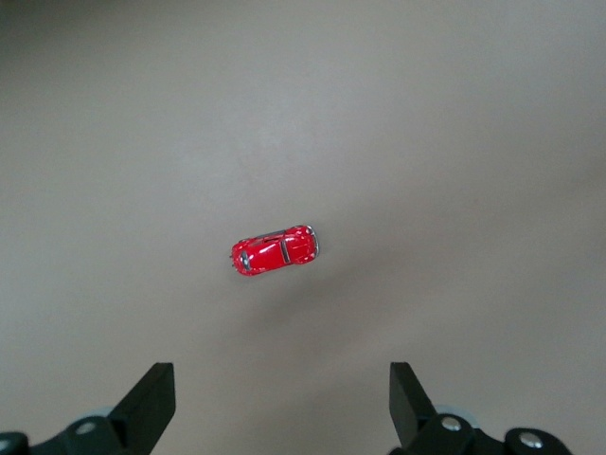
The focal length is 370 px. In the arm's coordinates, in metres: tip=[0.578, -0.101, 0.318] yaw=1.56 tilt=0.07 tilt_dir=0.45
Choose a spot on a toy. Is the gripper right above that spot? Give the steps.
Toy: pixel (274, 251)
Where the gripper would land: (290, 246)
Offset right in the picture ≈ -0.020 m
Offset up in the picture ≈ -0.004 m
Picture right, in the arm's axes = (cos(yaw), sin(yaw)) = (cos(1.56), sin(1.56)) = (0.011, 1.000)
Picture up, in the arm's axes = (-sin(yaw), cos(yaw)) = (-1.000, 0.011)
Move = offset right · picture right + offset up · picture up = -0.020 · (0.011, 1.000) + (-0.004) · (-1.000, 0.011) = (0.004, -0.020) m
Goal = tip + move = (0.578, -0.101) + (0.004, -0.020) = (0.582, -0.121) m
Length of the move = √(0.004² + (-0.020)²) = 0.02040 m
Lined up (within 0.02 m)? 0.02040 ≥ 0.02, so no
